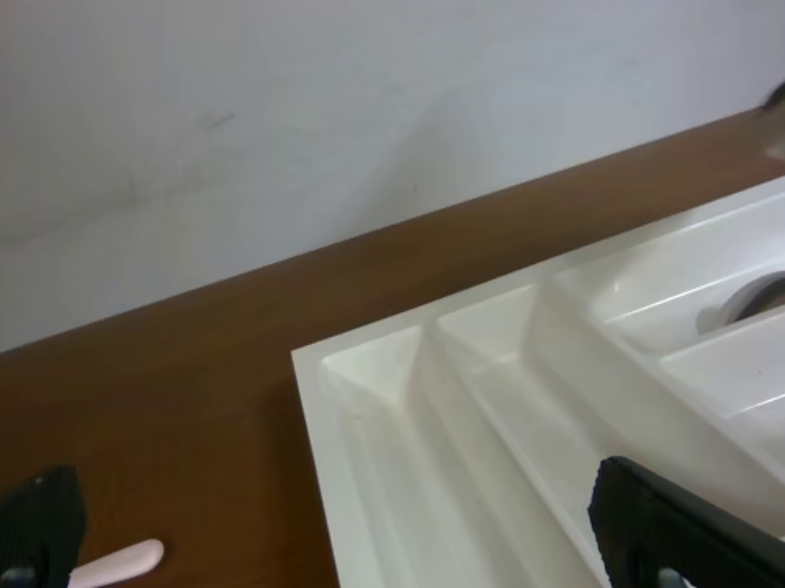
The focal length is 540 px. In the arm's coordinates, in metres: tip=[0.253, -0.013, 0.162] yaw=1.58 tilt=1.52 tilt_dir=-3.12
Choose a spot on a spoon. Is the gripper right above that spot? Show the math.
Spoon: pixel (779, 288)
Spot straight below the gripper: below the picture
Error right in the picture ≈ 0.254 m
Error up in the picture ≈ 0.247 m
Picture right, in the arm's axes = (cos(yaw), sin(yaw)) = (cos(1.58), sin(1.58)) = (-0.009, 1.000)
Picture up, in the arm's axes = (-sin(yaw), cos(yaw)) = (-1.000, -0.009)
Move = error right × picture right + error up × picture up = 0.254 × (-0.009, 1.000) + 0.247 × (-1.000, -0.009) = (-0.249, 0.252) m
Target = tip + move = (0.253, -0.013) + (-0.249, 0.252) = (0.004, 0.239) m
Distance to move = √((-0.249)² + 0.252²) = 0.354 m
Lined up (within 0.02 m)? 0.354 ≥ 0.02, so no
